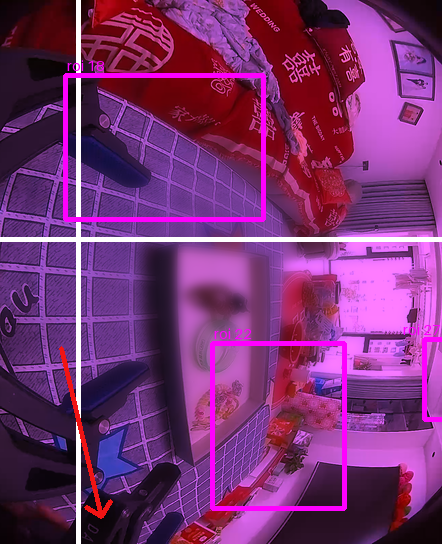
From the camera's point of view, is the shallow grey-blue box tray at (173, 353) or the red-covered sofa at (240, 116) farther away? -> red-covered sofa
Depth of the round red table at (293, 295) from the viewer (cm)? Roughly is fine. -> 95
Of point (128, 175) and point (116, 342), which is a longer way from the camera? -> point (116, 342)
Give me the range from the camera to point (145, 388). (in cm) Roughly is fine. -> 19
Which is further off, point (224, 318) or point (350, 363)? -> point (350, 363)
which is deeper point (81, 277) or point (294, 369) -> point (294, 369)
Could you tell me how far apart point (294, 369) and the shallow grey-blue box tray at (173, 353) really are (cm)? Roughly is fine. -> 104
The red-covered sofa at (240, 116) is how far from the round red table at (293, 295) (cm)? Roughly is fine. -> 84
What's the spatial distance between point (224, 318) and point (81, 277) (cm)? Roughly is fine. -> 20
